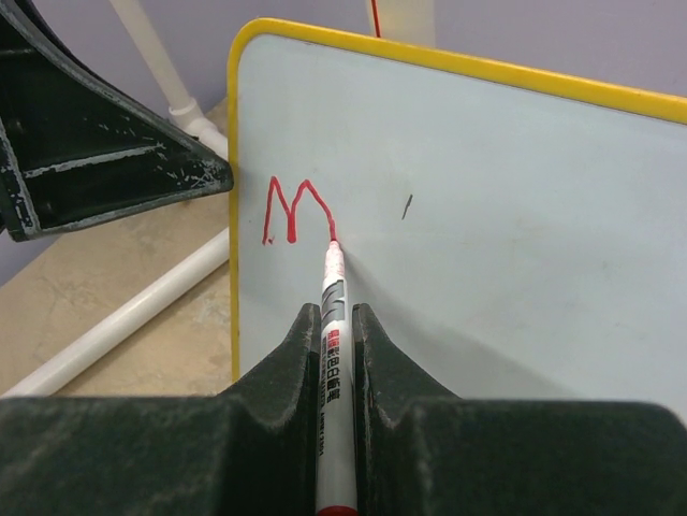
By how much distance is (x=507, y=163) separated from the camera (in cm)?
15.9

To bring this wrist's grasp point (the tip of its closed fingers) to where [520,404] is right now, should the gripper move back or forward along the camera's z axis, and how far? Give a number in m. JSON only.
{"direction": "back", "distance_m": 0.113}

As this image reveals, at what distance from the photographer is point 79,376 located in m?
0.413

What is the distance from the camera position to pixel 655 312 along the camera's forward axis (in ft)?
0.468

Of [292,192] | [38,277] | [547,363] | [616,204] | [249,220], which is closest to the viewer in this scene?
[616,204]

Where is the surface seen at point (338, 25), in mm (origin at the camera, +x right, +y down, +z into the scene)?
(-6, -308, 618)

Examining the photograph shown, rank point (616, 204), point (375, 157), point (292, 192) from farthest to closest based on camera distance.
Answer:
point (292, 192)
point (375, 157)
point (616, 204)

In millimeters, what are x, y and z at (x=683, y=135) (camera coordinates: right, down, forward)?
(93, -33, 127)

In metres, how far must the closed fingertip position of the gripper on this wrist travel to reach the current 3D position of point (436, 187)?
0.073

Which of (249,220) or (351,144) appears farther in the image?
(249,220)

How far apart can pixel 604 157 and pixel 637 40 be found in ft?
1.176

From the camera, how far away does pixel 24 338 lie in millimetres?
449

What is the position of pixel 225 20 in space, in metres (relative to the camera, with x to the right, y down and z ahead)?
(-0.157, -0.316, 0.621)

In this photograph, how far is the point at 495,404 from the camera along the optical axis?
0.114ft

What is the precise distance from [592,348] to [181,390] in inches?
13.01

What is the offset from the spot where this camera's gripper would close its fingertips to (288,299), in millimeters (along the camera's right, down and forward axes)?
(-28, -6, 102)

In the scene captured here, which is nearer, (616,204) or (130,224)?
(616,204)

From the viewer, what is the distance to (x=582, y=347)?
0.160 meters

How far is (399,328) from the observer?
20.8 cm

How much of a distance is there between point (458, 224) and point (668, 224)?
0.217 ft

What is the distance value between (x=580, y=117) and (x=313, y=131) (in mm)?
108

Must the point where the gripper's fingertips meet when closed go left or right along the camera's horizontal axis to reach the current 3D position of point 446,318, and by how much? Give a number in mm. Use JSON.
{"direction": "right", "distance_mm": 44}

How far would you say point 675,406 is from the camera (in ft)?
0.480

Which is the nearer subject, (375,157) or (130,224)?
(375,157)

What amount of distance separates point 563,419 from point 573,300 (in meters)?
0.138

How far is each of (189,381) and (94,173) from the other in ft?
0.820

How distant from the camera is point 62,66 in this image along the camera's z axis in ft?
0.558
